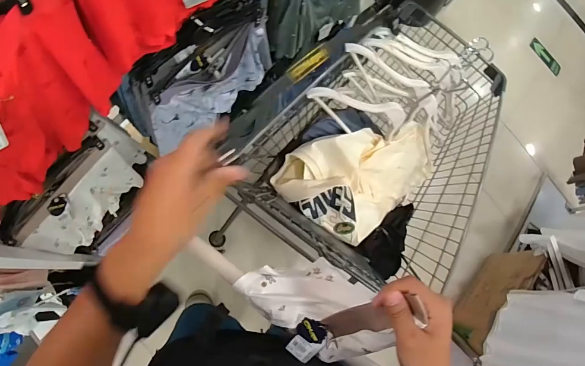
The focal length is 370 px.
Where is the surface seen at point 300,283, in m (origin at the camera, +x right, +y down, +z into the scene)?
(0.012, 0.141, 0.500)

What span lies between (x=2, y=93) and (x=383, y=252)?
2.719 ft

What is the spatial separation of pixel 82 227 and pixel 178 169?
0.533 m

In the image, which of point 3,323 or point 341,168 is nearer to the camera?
point 3,323

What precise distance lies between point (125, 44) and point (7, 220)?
385mm

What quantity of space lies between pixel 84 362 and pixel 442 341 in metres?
0.346

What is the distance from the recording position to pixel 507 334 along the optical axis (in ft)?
3.178

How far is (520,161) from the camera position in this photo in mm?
1625

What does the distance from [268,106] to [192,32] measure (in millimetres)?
500

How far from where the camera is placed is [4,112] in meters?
0.299

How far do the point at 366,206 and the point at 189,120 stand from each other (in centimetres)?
46.7

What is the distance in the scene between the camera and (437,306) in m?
0.304

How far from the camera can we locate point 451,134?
104.9 centimetres

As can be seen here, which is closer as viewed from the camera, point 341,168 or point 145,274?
point 145,274

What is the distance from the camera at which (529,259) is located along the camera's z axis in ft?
3.842

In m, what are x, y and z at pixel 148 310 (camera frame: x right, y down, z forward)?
(-0.149, 0.133, 0.342)

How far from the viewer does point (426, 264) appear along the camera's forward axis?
749 millimetres

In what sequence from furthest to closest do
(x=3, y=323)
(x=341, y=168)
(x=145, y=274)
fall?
(x=341, y=168)
(x=3, y=323)
(x=145, y=274)

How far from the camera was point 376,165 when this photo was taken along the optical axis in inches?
36.44

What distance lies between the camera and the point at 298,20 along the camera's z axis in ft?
2.722

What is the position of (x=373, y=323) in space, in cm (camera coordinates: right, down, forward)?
(8.5, 14.5, 35.3)

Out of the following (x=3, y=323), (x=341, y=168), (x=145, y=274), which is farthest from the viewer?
(x=341, y=168)
